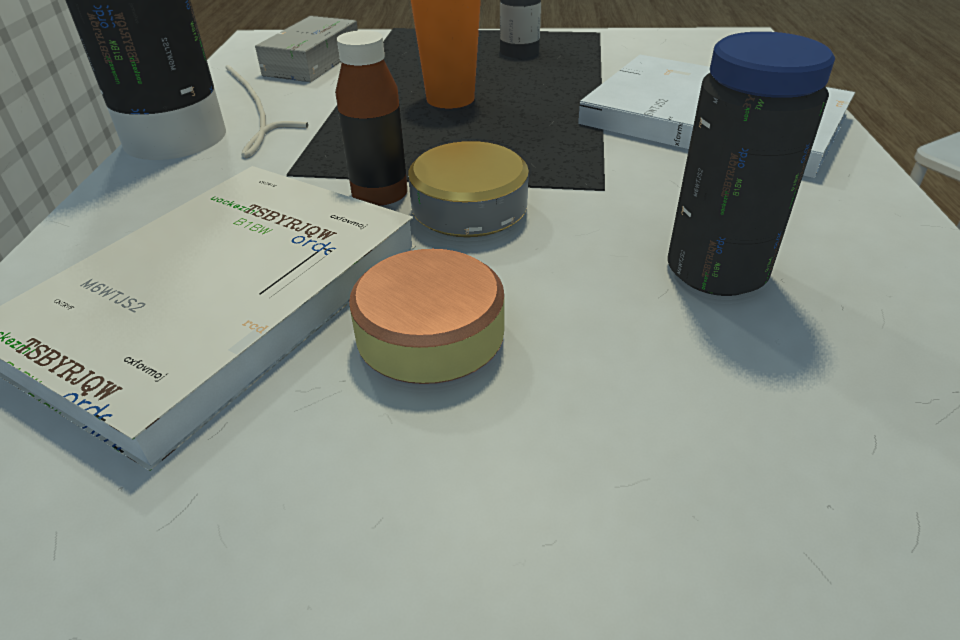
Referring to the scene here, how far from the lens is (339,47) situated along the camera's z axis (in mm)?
437

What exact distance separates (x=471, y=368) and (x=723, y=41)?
0.217 m

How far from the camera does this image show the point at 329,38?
2.332ft

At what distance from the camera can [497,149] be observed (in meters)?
0.488

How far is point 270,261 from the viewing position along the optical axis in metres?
0.406

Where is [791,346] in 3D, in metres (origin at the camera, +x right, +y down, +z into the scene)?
(0.175, 0.015, 0.375)

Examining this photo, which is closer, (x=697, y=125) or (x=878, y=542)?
(x=878, y=542)

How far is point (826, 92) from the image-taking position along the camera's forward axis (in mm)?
342

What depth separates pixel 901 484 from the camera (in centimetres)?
30.4

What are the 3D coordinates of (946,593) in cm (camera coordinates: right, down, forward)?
(18.5, 10.8, 26.4)

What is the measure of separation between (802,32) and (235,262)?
404.7 centimetres

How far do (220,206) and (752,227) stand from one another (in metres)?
0.342

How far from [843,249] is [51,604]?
0.480m

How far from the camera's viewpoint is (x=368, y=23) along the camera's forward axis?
153.52 inches

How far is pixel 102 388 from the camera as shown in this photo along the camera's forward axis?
1.070 ft

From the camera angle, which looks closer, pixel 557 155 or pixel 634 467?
pixel 634 467

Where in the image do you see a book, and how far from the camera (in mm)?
(192, 308), 373 mm

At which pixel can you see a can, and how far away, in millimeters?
[428, 315], 347 millimeters
